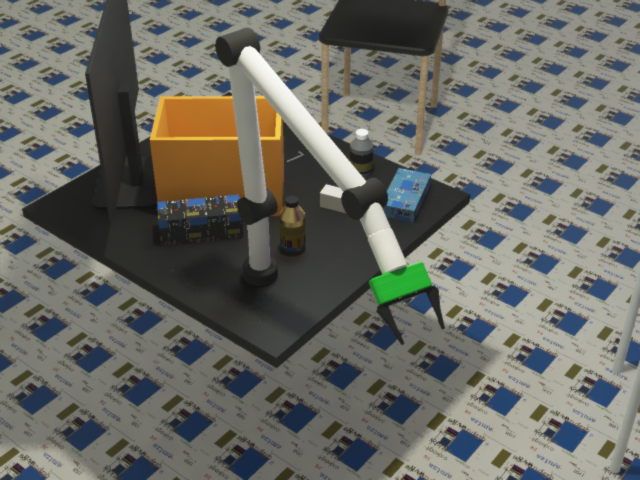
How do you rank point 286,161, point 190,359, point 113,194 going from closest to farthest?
point 113,194 < point 286,161 < point 190,359

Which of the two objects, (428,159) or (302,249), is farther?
(428,159)

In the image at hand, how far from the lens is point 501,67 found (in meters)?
4.389

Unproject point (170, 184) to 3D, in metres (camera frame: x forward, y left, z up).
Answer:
(2.309, 0.356, 0.132)

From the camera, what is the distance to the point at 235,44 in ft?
6.032

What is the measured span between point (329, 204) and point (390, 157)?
1467 mm

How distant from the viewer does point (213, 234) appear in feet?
7.478

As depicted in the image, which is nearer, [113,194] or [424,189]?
[113,194]

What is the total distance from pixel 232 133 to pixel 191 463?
901 mm

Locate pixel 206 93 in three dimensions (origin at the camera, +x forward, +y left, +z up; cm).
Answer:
(420.5, 49.2, 63.6)

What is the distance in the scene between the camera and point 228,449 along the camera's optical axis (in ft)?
8.729

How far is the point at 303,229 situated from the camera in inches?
87.18

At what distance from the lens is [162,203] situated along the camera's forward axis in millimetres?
2285

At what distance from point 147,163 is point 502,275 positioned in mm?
1315

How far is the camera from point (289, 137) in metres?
2.652

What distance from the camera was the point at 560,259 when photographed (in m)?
3.308

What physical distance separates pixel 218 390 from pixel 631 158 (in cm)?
195.4
